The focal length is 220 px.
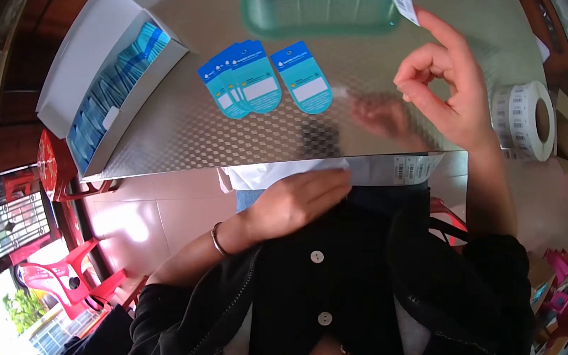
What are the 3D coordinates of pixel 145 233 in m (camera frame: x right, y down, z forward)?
(-0.767, 0.313, 1.010)

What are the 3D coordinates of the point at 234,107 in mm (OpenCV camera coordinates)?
(-62, -88, 260)

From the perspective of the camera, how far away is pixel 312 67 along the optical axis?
0.244 m

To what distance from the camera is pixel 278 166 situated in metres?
0.362

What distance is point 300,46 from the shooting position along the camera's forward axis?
24.0cm

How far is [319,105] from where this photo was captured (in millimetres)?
253

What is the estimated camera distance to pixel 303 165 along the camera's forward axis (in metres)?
0.336

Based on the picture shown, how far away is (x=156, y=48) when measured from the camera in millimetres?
229

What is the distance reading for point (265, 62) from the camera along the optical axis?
0.803ft

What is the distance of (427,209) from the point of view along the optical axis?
1.210 feet

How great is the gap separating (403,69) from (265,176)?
28.0cm

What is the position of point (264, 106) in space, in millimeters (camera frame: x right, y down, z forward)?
(-23, -87, 258)

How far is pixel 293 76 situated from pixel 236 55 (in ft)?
0.258

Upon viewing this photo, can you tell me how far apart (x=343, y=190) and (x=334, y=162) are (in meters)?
0.080

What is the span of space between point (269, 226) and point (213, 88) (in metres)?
0.190

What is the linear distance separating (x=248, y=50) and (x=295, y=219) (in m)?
0.215

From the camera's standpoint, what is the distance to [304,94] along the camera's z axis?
0.252 meters

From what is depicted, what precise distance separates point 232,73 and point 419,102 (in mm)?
214
